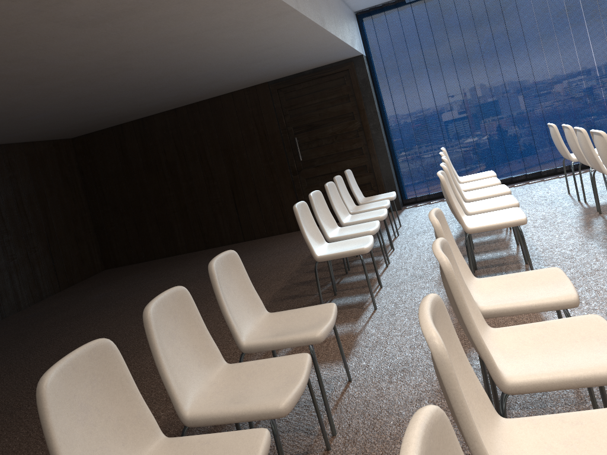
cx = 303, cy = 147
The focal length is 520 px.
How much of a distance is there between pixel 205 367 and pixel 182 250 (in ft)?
22.7

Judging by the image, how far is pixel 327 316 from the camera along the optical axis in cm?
273

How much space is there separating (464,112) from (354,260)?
340 centimetres

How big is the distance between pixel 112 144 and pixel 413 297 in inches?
266

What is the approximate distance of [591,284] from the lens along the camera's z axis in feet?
11.3

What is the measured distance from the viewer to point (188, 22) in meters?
3.91

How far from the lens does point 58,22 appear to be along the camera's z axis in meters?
3.21

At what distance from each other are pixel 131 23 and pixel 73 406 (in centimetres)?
260

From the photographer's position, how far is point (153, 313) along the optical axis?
2.08 m

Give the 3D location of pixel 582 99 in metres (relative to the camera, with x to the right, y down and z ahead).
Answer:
(3.99, -0.68, 7.42)

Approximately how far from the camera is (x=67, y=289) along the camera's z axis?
8.35 metres

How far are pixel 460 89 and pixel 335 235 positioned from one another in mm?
3982

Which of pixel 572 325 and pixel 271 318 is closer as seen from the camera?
pixel 572 325

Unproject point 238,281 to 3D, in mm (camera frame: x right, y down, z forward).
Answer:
(-364, 750, 2910)

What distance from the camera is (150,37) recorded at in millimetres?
4040

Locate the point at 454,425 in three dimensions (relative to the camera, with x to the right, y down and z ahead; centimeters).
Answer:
(67, 123, 230)

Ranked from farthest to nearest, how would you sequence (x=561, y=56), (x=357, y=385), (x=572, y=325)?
(x=561, y=56) > (x=357, y=385) > (x=572, y=325)

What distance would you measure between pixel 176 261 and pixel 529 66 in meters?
6.20

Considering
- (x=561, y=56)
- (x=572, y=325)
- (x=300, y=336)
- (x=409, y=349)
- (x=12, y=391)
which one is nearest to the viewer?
(x=572, y=325)

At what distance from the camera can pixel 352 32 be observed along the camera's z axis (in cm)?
743

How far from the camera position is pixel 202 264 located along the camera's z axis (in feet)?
24.9

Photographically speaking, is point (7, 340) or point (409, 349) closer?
point (409, 349)

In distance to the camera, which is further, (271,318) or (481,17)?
(481,17)
